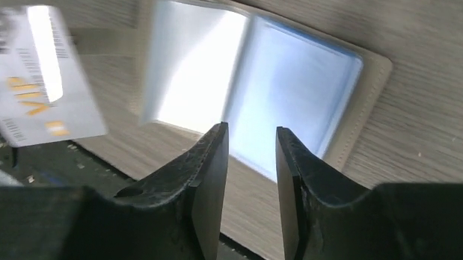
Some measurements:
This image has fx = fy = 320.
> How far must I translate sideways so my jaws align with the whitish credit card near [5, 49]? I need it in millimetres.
115 millimetres left.
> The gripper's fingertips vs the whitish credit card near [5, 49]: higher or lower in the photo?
Lower.
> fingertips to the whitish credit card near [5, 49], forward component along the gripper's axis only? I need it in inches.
1.2 inches.
